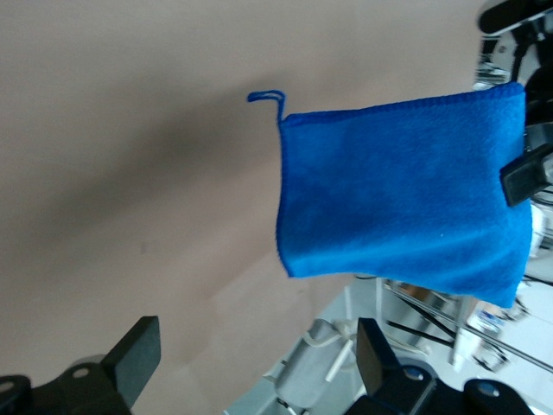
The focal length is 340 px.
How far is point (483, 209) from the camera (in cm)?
26.6
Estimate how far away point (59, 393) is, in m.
0.098
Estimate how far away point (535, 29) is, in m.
0.355
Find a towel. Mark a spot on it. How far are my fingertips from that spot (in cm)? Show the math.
Where the fingertips would meet: at (258, 337), depth ≈ 16.4 cm
Towel: at (407, 194), depth ≈ 27.9 cm
Ahead = object depth − fingertip depth = 27.9 − 16.4 = 11.5 cm
Right of the fingertips ≈ 11.7 cm
Down from the fingertips ≈ -7.6 cm
Distance = √(ahead² + right² + down²) = √(11.5² + 11.7² + (-7.6)²) = 18.1 cm
